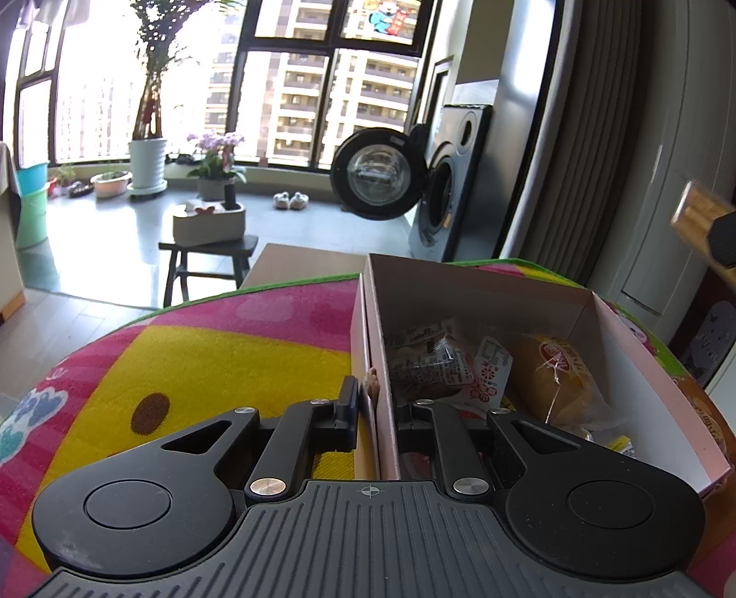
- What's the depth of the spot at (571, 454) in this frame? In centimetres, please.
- Around 6.2 cm.
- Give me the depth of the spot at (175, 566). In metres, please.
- Around 0.036 m.
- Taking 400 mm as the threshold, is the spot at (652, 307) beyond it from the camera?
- Yep.
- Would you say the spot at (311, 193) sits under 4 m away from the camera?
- Yep.
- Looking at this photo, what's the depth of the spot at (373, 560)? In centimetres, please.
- Around 4.1 cm.
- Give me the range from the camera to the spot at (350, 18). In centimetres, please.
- Around 188.4 cm.
